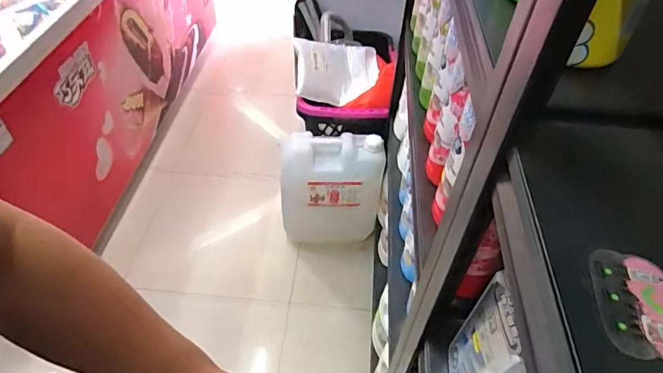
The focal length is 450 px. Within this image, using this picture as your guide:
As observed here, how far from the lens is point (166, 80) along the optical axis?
2.135 metres

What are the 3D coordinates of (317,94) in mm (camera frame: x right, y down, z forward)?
(-49, -325, 1584)

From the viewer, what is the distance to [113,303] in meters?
0.402

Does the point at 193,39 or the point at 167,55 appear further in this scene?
the point at 193,39

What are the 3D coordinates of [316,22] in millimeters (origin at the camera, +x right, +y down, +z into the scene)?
(-60, -637, 1746)

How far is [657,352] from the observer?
238 millimetres

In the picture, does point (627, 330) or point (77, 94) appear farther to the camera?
point (77, 94)

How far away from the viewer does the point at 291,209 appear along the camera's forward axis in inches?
63.20

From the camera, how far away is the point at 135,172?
6.433ft

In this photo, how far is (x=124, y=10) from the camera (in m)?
1.872

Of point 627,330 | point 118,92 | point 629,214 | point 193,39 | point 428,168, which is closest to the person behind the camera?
point 627,330

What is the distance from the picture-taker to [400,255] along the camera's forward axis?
1.088 m

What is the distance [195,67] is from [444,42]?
2.019 metres

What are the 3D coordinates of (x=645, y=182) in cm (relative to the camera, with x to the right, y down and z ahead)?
(32.8, -0.4, 46.9)

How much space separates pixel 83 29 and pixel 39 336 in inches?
54.17

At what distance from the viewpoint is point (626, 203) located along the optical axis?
1.586ft

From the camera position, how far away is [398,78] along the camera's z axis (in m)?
1.425

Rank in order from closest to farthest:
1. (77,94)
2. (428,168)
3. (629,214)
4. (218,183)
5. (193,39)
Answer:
(629,214) < (428,168) < (77,94) < (218,183) < (193,39)

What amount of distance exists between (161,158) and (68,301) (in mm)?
1784

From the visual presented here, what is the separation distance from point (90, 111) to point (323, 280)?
41.36 inches

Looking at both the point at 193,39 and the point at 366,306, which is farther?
the point at 193,39

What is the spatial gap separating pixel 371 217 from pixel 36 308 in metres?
1.360

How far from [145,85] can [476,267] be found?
183.2 centimetres
